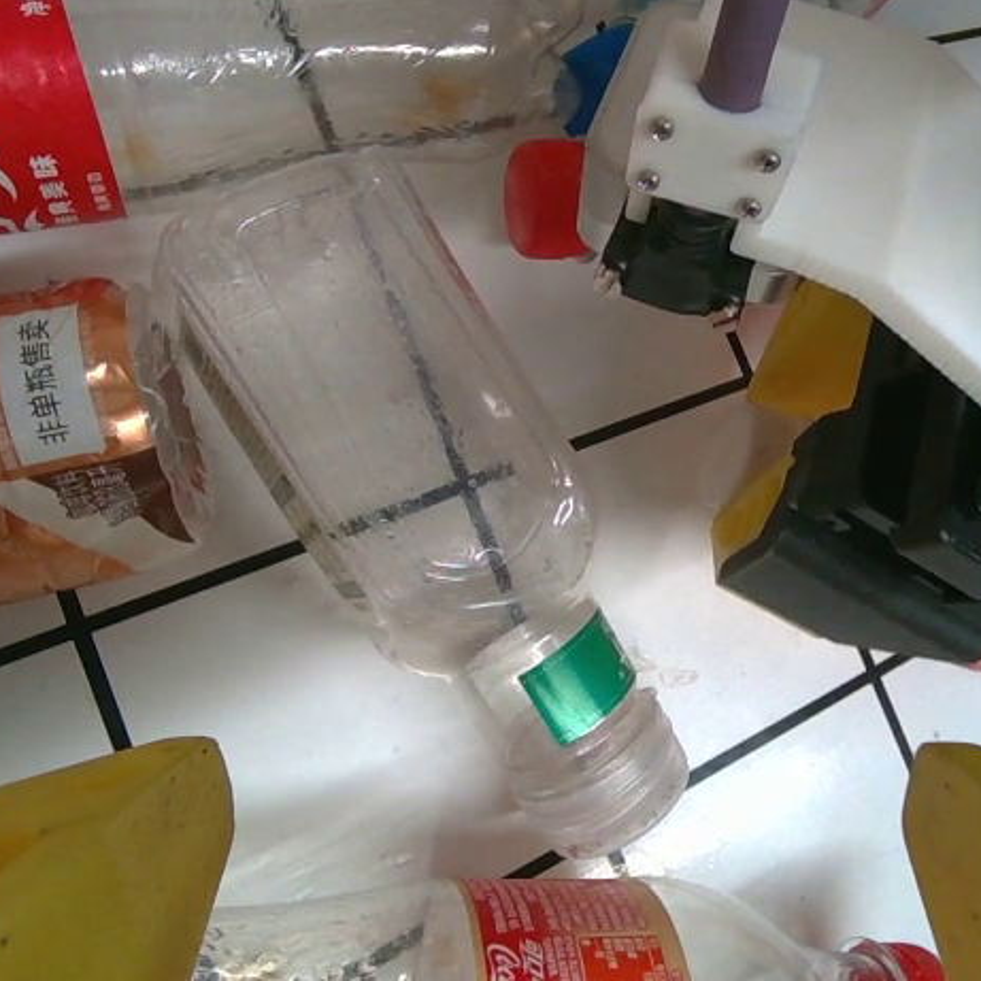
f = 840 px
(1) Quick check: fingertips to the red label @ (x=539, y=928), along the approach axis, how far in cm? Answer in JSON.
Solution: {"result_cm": 4}
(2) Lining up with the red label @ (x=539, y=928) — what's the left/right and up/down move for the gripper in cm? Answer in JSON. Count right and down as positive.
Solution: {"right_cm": 0, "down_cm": 9}
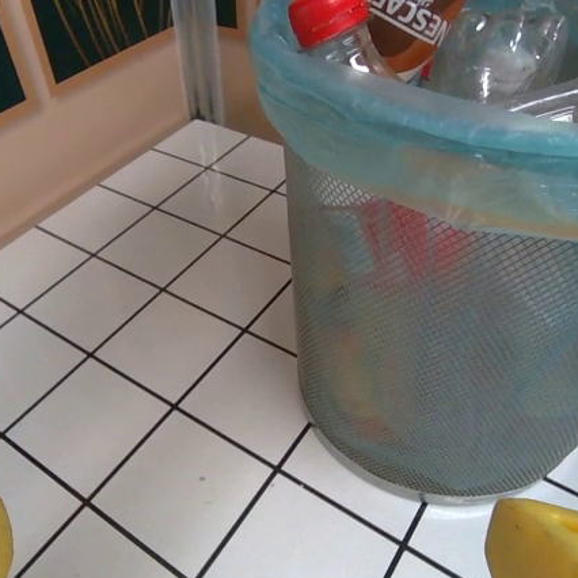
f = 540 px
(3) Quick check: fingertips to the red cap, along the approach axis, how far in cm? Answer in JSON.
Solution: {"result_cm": 19}
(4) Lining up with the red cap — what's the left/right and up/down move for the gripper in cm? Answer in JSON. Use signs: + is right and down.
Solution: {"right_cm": 3, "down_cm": -8}
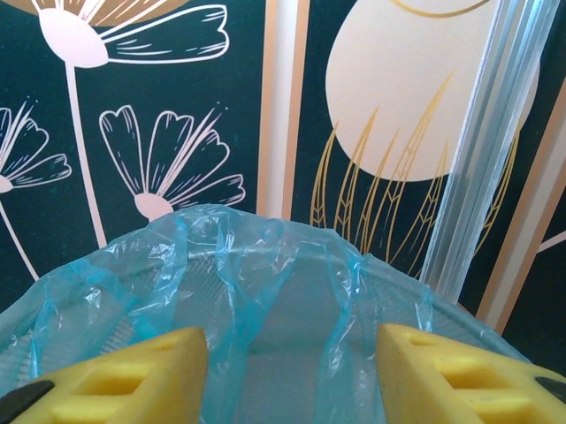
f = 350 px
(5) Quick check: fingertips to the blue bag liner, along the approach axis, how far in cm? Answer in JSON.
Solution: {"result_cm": 12}
